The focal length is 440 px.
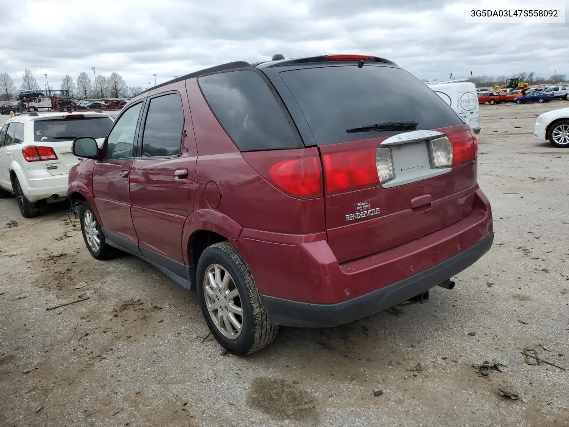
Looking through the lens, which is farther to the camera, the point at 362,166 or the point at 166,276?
the point at 166,276

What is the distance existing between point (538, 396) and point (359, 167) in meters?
1.55

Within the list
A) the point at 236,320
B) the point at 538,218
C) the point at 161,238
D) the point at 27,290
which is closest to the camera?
the point at 236,320

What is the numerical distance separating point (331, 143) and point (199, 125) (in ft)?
3.45

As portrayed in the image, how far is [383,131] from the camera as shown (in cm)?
249

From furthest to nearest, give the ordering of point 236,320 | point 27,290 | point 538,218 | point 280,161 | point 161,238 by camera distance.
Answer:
point 538,218, point 27,290, point 161,238, point 236,320, point 280,161

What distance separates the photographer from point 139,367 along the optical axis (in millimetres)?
2875

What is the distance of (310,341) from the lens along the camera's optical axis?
3.06m

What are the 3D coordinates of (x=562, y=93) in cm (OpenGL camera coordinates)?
(2922, 1262, -4581)

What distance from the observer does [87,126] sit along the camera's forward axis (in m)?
7.46

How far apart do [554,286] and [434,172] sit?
6.07 feet

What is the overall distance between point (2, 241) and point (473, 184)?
6.30m

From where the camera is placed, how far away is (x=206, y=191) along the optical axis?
2.76 meters

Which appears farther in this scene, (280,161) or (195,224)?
(195,224)

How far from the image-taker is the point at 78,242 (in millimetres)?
6039

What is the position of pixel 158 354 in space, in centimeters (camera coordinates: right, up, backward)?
(-87, -98, -303)

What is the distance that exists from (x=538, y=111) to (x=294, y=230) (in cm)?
3513

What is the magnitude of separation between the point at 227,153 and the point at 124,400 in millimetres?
1570

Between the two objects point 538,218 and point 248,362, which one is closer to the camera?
point 248,362

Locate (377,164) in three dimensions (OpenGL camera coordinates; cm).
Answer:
(51, 27, -240)

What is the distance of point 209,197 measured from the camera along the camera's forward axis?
275 centimetres

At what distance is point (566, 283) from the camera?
3.68 m

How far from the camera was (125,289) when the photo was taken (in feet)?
13.9
